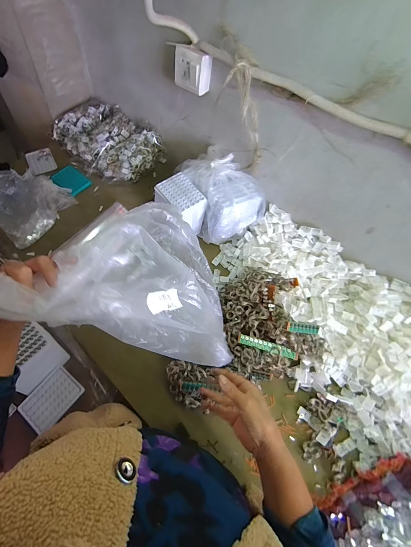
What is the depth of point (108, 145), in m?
0.904
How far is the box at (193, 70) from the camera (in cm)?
65.3
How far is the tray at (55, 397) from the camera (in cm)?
63.0
